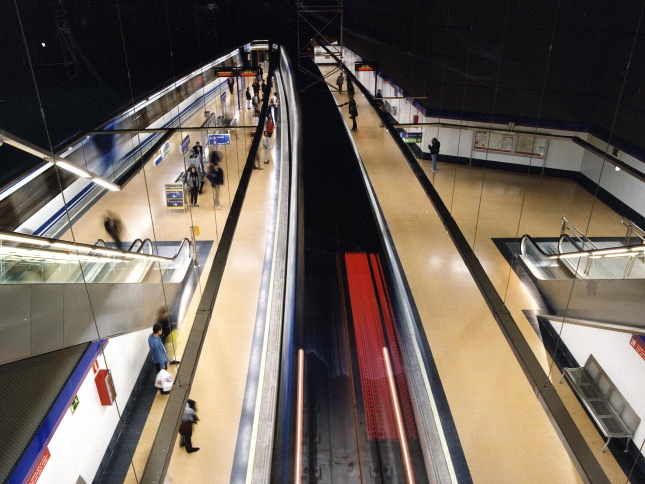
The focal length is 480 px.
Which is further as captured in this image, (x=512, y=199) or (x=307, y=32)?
(x=307, y=32)

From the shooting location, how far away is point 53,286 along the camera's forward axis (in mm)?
3287

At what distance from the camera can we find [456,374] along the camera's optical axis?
22.8 feet

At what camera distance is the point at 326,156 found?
16516 mm

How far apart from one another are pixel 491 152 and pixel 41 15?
14.2m

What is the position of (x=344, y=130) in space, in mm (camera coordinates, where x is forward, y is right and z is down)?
(18938, 876, -4405)

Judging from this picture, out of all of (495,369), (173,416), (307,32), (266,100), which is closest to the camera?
(173,416)

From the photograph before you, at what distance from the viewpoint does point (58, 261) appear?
10.7ft

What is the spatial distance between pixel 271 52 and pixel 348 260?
48.5ft

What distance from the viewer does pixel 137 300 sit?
5.63 meters

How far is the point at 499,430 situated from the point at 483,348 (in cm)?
170

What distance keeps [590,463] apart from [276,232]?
30.4 feet

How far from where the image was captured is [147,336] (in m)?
7.45

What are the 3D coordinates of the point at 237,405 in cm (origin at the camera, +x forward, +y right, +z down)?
(641, -114, 218)

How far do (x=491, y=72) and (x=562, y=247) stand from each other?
750cm

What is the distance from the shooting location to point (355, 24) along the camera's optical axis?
22.3 m

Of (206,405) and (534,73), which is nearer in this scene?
(206,405)

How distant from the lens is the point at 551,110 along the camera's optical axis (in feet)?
45.7

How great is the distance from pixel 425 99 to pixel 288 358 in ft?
38.0

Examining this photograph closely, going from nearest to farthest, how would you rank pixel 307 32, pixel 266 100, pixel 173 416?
pixel 173 416 → pixel 266 100 → pixel 307 32

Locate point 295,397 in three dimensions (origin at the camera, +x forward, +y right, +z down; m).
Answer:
(6.30, -0.35, 2.04)

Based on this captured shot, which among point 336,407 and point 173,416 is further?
point 336,407

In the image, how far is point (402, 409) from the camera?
19.6 ft
